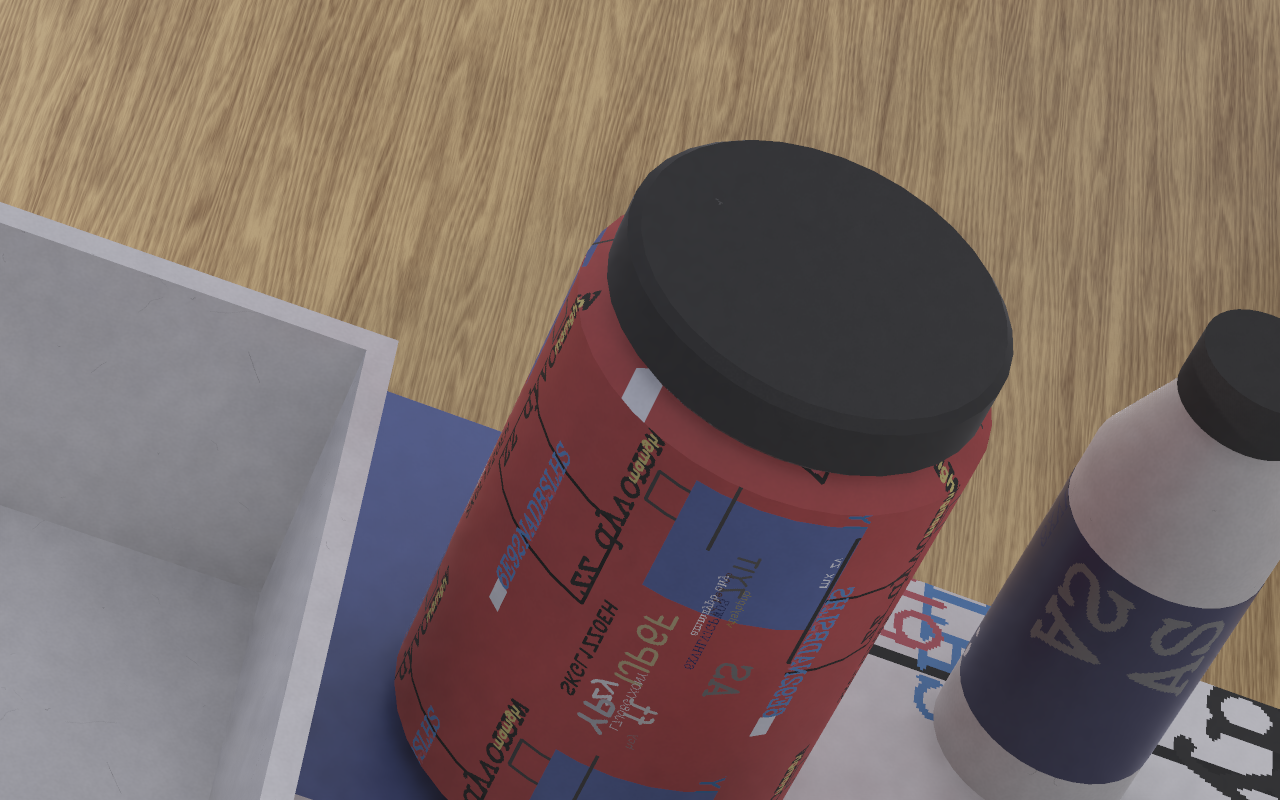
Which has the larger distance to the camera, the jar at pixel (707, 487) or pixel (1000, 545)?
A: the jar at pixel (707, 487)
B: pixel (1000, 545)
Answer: B
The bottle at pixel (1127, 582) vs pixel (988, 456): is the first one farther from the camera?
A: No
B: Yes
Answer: A
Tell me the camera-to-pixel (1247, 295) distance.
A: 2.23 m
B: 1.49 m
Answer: A
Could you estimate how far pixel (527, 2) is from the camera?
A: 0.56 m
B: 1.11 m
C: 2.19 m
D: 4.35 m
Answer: C
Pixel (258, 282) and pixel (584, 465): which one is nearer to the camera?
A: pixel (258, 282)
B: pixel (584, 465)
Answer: B
